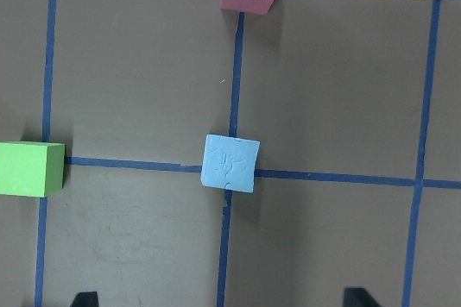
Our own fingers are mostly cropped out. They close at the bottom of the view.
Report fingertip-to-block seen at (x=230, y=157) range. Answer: 30.1 cm
